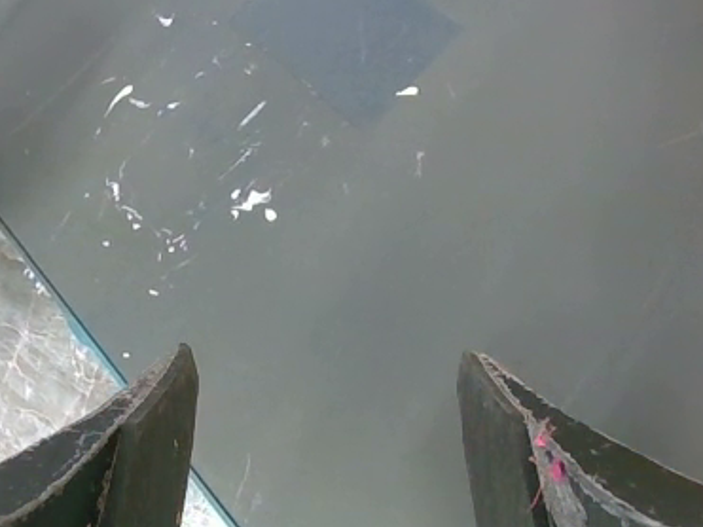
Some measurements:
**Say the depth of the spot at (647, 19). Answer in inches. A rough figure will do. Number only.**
10

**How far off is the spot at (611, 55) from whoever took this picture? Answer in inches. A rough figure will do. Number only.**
10

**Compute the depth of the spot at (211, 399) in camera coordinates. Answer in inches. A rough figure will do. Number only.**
10

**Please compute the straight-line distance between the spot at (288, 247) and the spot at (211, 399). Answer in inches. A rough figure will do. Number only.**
2

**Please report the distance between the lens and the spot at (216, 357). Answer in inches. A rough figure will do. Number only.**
10

